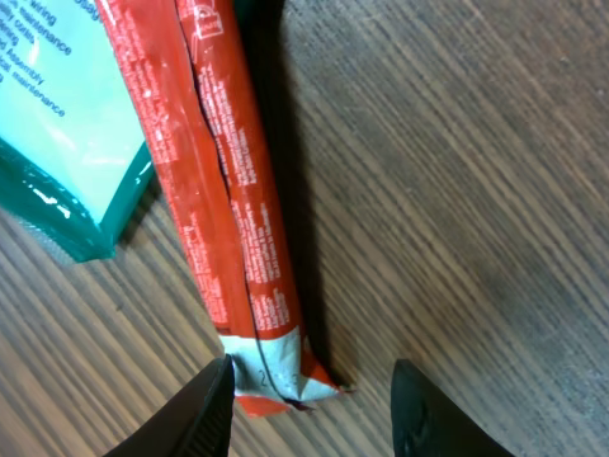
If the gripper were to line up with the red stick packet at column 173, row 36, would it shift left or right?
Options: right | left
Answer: left
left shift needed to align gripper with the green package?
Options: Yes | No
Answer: Yes
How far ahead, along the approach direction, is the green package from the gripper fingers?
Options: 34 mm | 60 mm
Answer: 34 mm
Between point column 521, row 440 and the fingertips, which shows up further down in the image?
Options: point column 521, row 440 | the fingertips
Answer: point column 521, row 440
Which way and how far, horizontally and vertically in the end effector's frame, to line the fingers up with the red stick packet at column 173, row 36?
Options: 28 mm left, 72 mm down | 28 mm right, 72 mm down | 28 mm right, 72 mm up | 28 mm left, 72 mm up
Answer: 28 mm left, 72 mm up
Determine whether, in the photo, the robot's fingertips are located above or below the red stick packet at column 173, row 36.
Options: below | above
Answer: below
